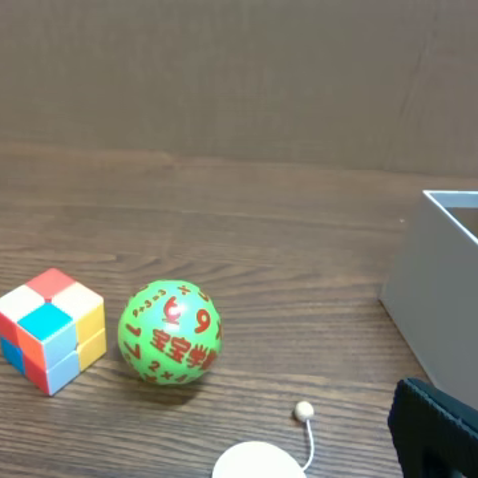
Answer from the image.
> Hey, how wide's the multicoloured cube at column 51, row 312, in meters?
roughly 0.072 m
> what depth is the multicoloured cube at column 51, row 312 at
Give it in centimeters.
Looks like 26.0 cm.
